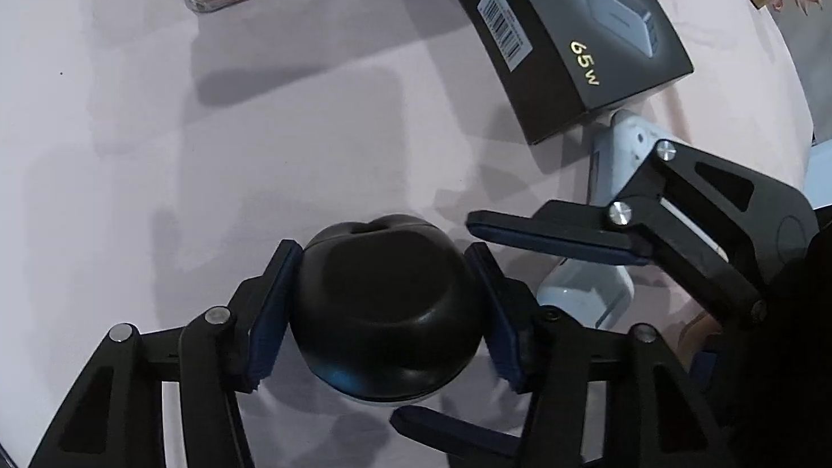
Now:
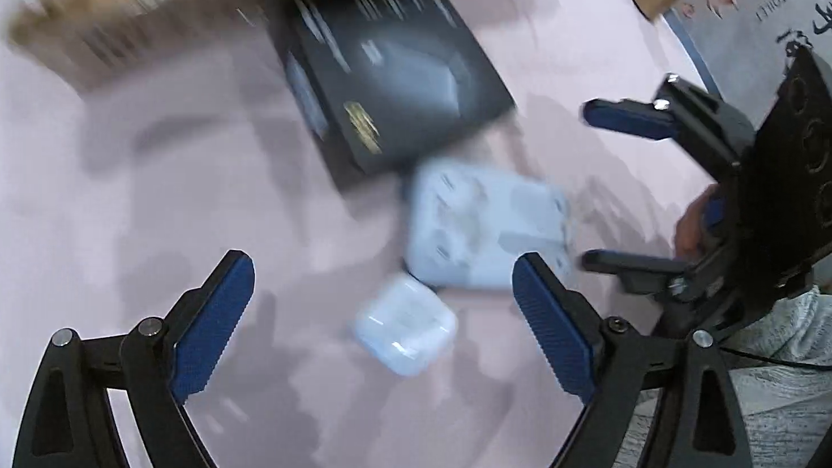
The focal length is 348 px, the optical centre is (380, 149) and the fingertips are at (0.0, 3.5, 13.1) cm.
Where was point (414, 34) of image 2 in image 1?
out of view
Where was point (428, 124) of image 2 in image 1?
[633, 65]
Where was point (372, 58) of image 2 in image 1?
out of view
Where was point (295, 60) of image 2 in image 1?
out of view
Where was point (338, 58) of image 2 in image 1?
out of view
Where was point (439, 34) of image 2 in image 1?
out of view
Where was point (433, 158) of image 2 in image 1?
[625, 108]
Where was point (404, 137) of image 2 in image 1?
[616, 77]
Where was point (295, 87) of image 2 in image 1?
[484, 17]
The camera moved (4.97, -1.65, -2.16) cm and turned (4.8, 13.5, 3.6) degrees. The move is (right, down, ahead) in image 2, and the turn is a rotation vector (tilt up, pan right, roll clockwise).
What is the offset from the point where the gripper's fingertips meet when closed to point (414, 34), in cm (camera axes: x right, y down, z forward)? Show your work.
Match in image 1: out of view, so can't triangulate
Depth ≈ 16.8 cm
Right of the camera ≈ 1.7 cm
Down from the camera ≈ -5.8 cm
From the fingertips = (right, down, depth) − fingertips = (1.7, -5.8, 16.8) − (0.0, 3.5, 13.1) = (1.7, -9.3, 3.7) cm
If I closed now, would that point be between the fingertips? no
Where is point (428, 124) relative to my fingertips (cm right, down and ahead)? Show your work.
Match in image 1: (633, 65)
Lens distortion: too large to triangulate
Depth ≈ 15.1 cm
Right of the camera = (x − centre x) × depth / focal length = (428 − 380) × 15.1 / 348 = 2.1 cm
Down from the camera = (y − centre y) × depth / focal length = (124 − 149) × 15.1 / 348 = -1.1 cm
From the fingertips = (right, down, depth) − fingertips = (2.1, -1.1, 15.1) − (0.0, 3.5, 13.1) = (2.1, -4.6, 2.0) cm
If I closed now, would that point be between the fingertips? no
